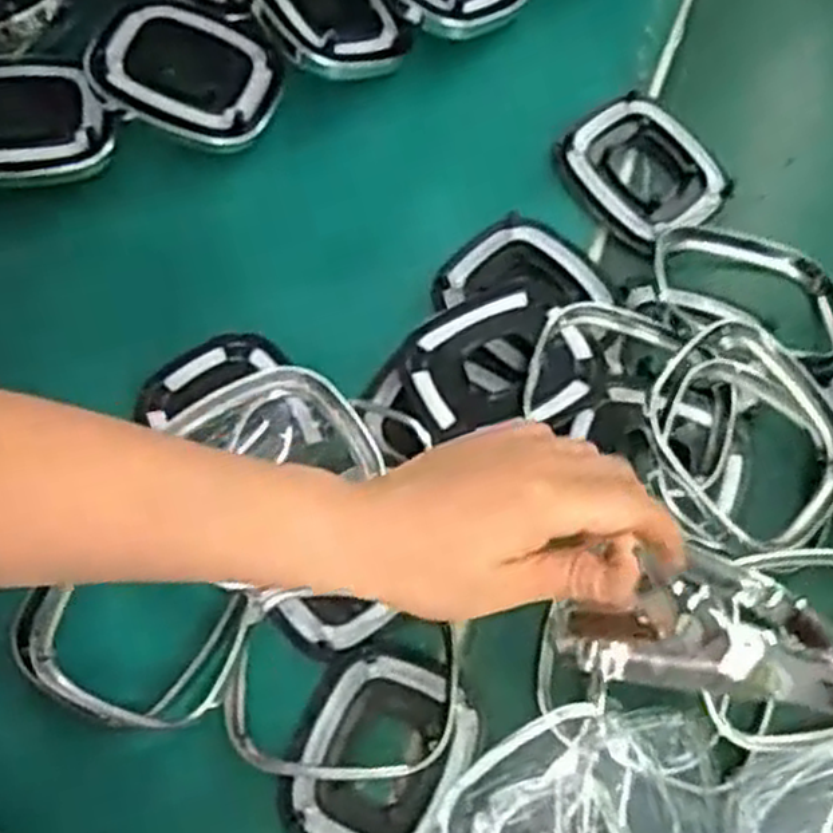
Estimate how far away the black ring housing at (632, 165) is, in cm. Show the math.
Edges: (601, 107), (703, 225)
Actual span: about 10.1 cm
Apparent span = sqrt((703 - 601)^2 + (225 - 107)^2) = 156 px
Focal length: about 1020 px
Distance = focal length * actual span / apparent span = 1020 * 10.1 / 156 = 66.0 cm
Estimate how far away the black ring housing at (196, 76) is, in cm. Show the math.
Edges: (99, 37), (274, 115)
Actual span: about 12.2 cm
Apparent span = sqrt((274 - 99)^2 + (115 - 37)^2) = 192 px
Distance = focal length * actual span / apparent span = 1020 * 12.2 / 192 = 64.8 cm
